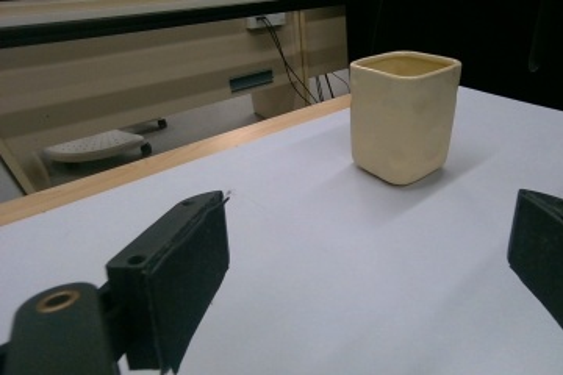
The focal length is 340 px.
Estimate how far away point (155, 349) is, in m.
0.07
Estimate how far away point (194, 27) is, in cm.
127.3
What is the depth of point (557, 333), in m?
0.20
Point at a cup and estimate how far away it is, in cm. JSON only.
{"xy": [404, 116], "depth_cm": 28.8}
